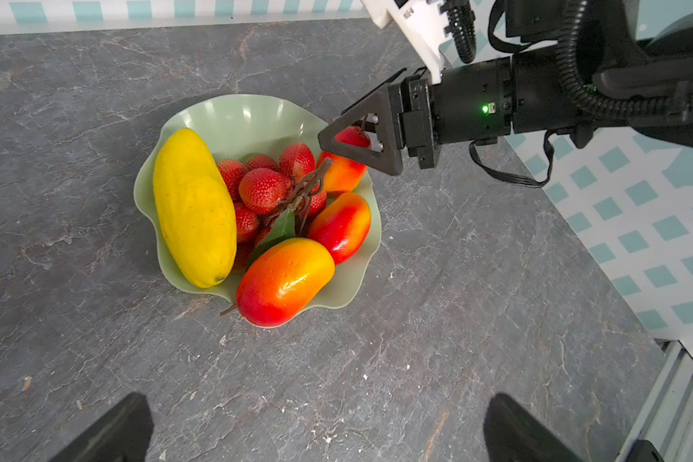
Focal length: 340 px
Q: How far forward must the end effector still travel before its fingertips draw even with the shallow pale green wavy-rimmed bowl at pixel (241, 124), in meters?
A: 0.306 m
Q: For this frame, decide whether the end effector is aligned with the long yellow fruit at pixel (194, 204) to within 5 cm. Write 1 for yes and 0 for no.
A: 0
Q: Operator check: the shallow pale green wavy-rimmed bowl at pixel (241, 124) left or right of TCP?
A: left
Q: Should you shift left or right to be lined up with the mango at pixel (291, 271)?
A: left
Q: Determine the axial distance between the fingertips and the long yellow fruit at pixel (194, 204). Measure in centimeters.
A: 16.5 cm
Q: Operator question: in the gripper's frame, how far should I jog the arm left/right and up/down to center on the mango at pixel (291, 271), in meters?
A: left by 0.016 m / down by 0.054 m
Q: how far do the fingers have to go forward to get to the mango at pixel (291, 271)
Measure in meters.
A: 0.147 m
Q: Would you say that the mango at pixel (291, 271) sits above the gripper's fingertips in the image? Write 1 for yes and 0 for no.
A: 1
